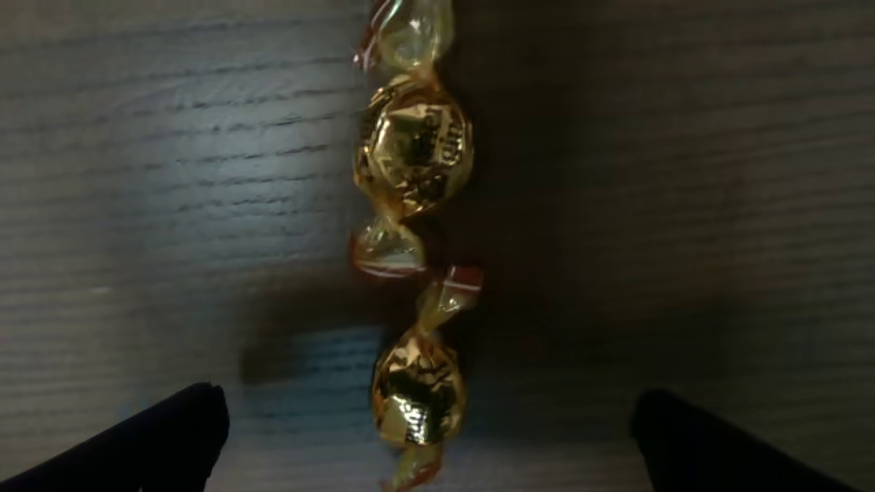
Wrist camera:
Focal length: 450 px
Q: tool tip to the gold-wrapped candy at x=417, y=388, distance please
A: The gap is 0.2 inches.
